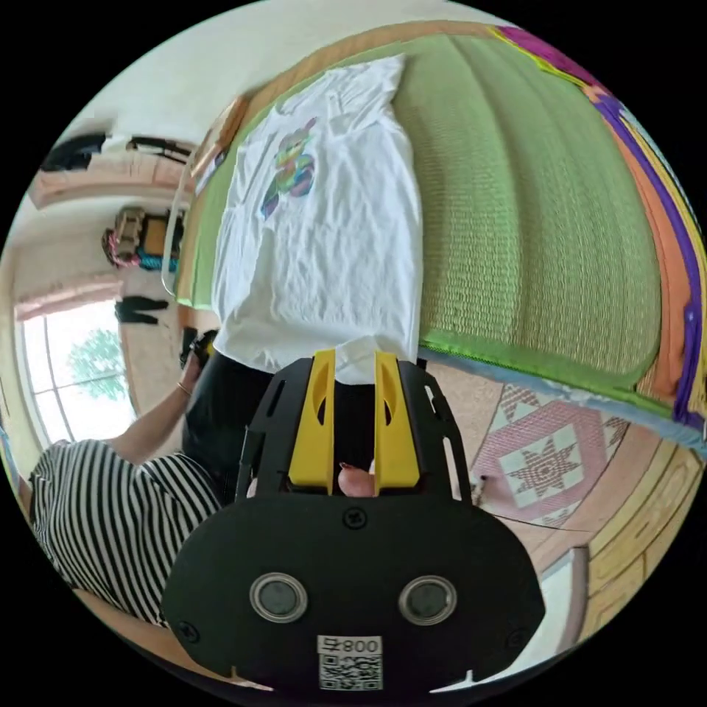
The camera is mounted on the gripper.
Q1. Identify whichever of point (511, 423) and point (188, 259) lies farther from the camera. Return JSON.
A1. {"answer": "point (188, 259)"}

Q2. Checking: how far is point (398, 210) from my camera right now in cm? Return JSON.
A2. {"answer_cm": 20.4}

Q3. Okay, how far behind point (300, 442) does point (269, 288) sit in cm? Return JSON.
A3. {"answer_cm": 26.6}

